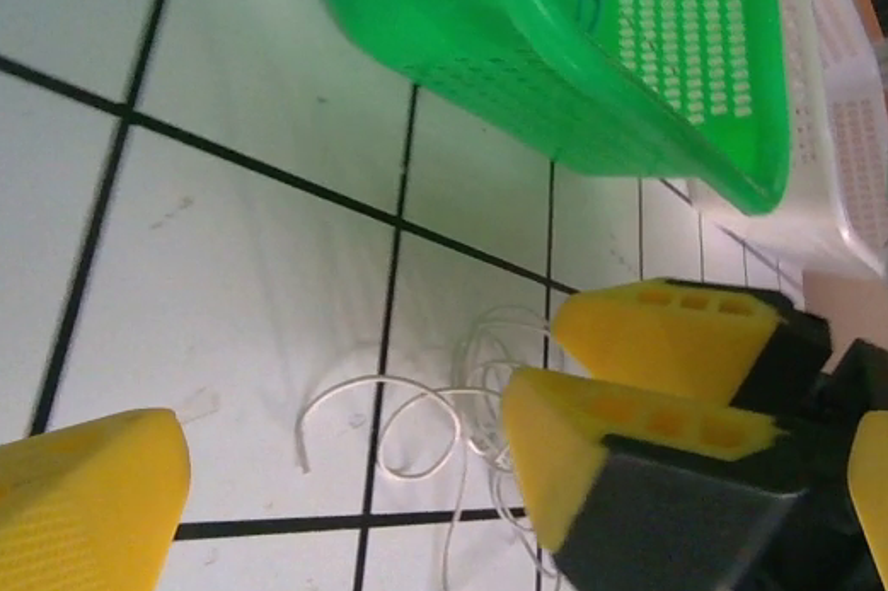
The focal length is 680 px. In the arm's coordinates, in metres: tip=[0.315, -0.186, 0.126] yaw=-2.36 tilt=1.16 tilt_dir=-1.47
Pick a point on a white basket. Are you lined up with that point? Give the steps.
White basket: pixel (829, 223)
Going straight down, the gripper lands at: (106, 433)
Gap right in the image ≈ 0.346 m
Gap up in the image ≈ 0.119 m
Image right, in the arm's axes = (cos(yaw), sin(yaw)) = (cos(-2.36), sin(-2.36)) = (-0.710, -0.704)
Image up, in the arm's axes = (-sin(yaw), cos(yaw)) = (0.704, -0.710)
Move = gap right · image right + gap up · image up = 0.346 · (-0.710, -0.704) + 0.119 · (0.704, -0.710) = (-0.162, -0.328) m
New position = tip + move = (0.315, -0.186) + (-0.162, -0.328) = (0.153, -0.514) m
Distance to move = √((-0.162)² + (-0.328)²) = 0.366 m
Lined up (within 0.02 m)? 0.366 ≥ 0.02, so no
